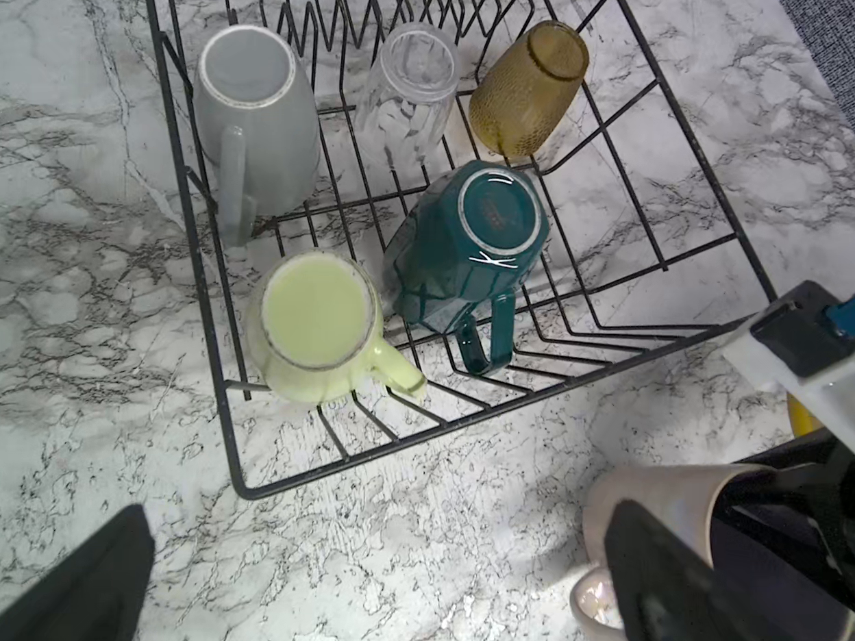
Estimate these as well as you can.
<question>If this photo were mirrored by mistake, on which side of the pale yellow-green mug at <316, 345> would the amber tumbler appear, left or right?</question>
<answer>left</answer>
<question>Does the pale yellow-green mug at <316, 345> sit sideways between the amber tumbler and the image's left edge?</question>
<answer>yes</answer>
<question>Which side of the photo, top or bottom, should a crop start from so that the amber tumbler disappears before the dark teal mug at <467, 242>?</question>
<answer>top</answer>
